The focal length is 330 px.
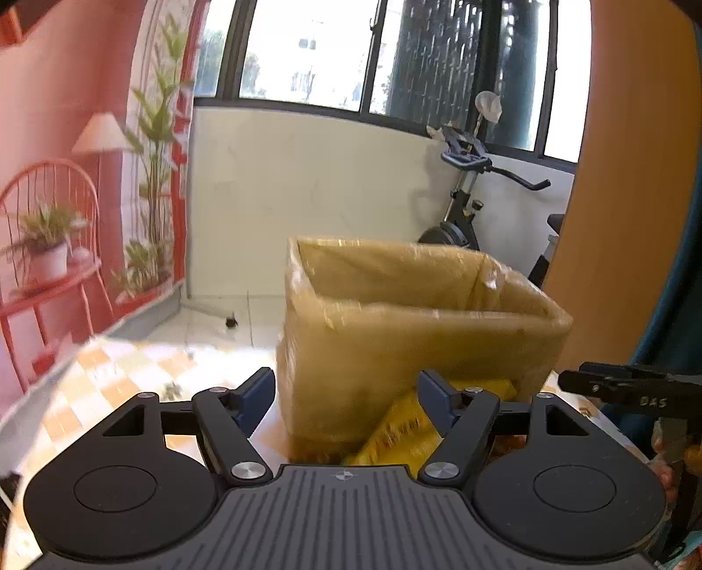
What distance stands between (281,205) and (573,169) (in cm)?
141.5

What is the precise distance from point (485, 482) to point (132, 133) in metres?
1.208

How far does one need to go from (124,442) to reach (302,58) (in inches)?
72.84

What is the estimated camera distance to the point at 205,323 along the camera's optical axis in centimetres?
142.0

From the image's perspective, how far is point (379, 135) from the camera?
5.024 feet

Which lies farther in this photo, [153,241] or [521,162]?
[521,162]

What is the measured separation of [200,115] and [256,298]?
0.995 meters

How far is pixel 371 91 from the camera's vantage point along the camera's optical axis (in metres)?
1.533

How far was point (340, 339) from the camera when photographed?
0.783 feet

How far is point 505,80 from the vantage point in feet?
4.919

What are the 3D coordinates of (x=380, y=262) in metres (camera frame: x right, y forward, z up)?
(0.045, 0.425, 0.046)

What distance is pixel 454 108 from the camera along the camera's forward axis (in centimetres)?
171.2

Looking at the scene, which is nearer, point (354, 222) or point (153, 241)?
point (153, 241)

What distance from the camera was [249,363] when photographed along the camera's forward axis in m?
0.495

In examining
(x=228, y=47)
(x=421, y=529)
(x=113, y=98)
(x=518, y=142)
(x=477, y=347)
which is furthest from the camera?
(x=518, y=142)

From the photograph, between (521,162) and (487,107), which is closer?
(521,162)

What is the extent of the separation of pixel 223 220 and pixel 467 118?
159.4 centimetres

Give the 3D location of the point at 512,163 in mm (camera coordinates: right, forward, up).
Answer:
(822, 1361, 664)

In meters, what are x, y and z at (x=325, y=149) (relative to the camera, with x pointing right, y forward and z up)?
(-0.103, 1.495, 0.737)

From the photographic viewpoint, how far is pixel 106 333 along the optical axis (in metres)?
0.905

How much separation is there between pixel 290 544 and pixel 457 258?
44.3 centimetres

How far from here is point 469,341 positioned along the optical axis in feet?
0.851

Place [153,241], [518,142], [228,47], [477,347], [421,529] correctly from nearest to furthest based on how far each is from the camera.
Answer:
[421,529] < [477,347] < [153,241] < [228,47] < [518,142]
